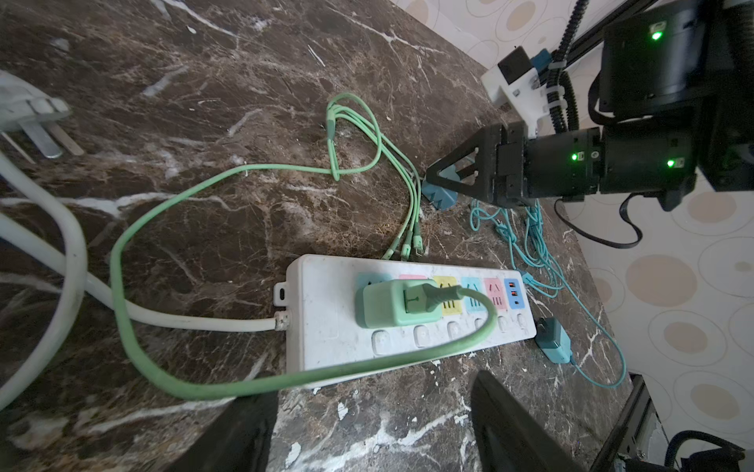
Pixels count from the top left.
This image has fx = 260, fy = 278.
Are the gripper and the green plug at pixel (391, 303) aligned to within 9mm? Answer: No
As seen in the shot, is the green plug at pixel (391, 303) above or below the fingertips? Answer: Above
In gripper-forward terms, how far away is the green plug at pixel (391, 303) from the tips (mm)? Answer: 60
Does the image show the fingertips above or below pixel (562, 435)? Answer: Above
